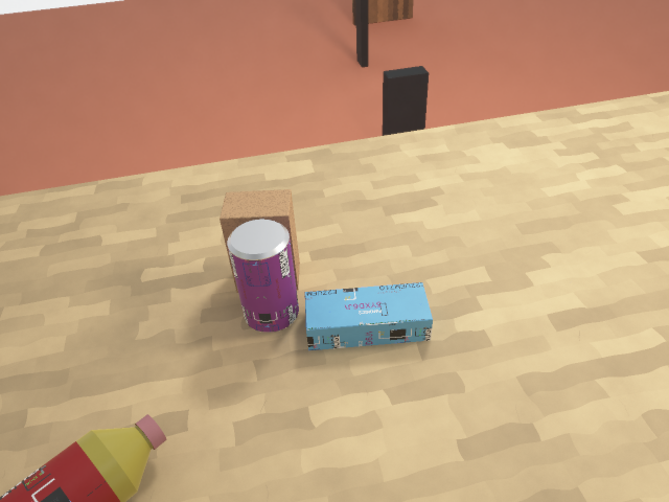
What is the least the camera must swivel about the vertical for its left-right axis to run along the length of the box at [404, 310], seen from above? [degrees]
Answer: 4
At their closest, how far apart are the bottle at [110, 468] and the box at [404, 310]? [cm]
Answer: 17
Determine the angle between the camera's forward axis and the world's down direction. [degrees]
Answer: 49
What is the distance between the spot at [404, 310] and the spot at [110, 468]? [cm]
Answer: 32
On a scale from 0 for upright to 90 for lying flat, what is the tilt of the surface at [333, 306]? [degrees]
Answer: 90
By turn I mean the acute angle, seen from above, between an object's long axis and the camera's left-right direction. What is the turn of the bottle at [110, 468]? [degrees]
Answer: 47
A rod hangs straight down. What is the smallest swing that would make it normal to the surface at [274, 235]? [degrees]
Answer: 0
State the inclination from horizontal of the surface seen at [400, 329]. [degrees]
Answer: 90
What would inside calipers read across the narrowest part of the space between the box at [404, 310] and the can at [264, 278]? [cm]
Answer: 1
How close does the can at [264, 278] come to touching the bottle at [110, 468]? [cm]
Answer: 15
